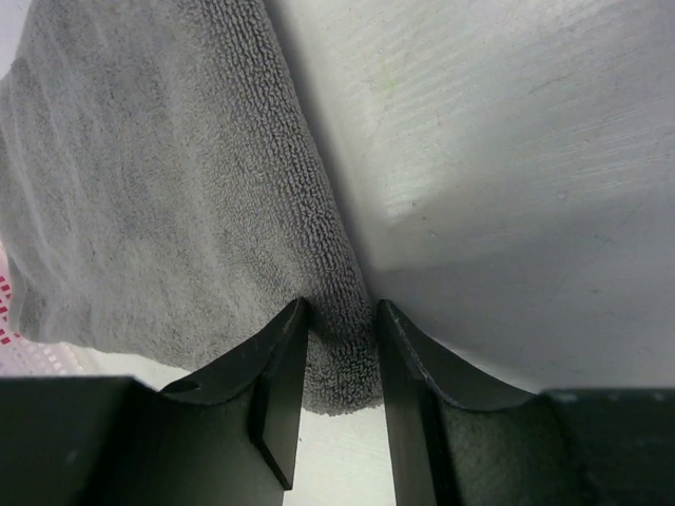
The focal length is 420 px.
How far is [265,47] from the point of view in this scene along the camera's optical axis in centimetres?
12.3

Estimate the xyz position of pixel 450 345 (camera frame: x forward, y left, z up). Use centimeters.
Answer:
(14.1, -3.6, -2.9)

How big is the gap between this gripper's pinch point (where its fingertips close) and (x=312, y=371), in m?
0.029

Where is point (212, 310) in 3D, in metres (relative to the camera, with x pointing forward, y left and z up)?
(0.190, 0.061, -0.023)

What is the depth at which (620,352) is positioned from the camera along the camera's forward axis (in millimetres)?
108

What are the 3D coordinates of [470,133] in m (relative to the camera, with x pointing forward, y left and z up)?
(0.106, -0.032, 0.032)

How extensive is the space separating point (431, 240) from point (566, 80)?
5.5cm

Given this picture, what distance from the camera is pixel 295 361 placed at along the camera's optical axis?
0.292 feet

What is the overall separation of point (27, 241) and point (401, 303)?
1.067ft

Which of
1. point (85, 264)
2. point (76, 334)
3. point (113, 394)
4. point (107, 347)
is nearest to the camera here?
point (113, 394)

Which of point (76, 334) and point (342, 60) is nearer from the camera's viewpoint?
point (342, 60)

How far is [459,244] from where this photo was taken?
4.82 inches

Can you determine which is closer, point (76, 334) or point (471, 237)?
point (471, 237)

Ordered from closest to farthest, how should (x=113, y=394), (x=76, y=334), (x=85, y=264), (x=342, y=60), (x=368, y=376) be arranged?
(x=113, y=394)
(x=342, y=60)
(x=368, y=376)
(x=85, y=264)
(x=76, y=334)

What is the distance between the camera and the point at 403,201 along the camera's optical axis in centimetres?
12.8

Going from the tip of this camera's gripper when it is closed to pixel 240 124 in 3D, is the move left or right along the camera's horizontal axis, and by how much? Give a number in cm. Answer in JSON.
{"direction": "left", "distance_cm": 3.3}

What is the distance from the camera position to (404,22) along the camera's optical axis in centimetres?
10.4

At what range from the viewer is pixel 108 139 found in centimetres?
19.2

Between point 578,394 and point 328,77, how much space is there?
11.4cm

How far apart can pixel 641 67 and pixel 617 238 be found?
0.121 feet

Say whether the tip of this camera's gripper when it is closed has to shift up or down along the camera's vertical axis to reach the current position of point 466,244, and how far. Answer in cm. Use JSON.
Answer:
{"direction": "up", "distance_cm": 2.2}

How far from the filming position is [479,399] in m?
0.037

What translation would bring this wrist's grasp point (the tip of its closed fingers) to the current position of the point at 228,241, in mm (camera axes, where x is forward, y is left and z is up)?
(15, 45, 25)

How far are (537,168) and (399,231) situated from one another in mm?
46

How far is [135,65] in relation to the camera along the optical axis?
16.0cm

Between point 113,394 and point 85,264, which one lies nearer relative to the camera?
point 113,394

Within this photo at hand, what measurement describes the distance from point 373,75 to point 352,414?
0.482ft
